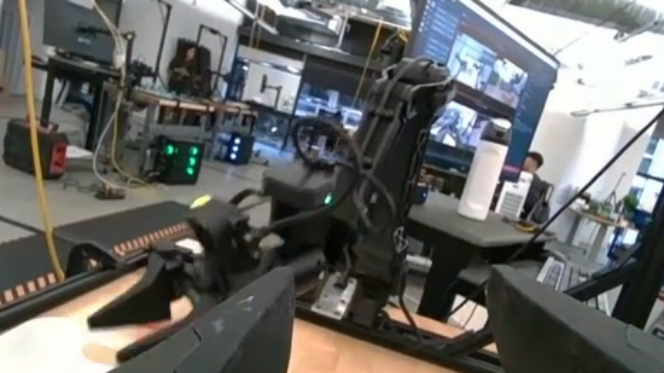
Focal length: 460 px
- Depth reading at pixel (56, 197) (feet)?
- 11.0 ft.
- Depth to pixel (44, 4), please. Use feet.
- 12.3 ft.
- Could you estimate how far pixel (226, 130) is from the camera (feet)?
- 17.7 ft.
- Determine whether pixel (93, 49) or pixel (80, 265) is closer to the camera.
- Pixel (80, 265).
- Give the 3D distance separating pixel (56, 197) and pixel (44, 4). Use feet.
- 5.2 ft.
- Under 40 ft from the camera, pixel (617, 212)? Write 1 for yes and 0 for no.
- 1
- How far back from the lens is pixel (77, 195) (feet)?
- 11.4 ft.
